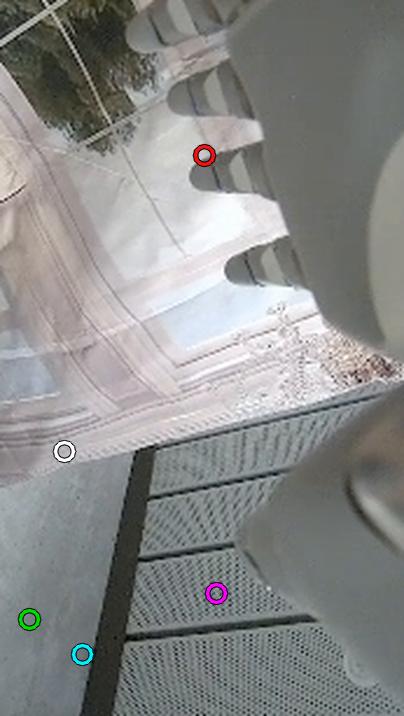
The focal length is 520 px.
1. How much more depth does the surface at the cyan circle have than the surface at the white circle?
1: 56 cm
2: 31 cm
1
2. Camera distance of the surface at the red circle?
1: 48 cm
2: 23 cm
1
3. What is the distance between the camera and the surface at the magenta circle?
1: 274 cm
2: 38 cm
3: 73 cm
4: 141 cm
4
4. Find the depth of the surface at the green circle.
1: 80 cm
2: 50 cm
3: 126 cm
3
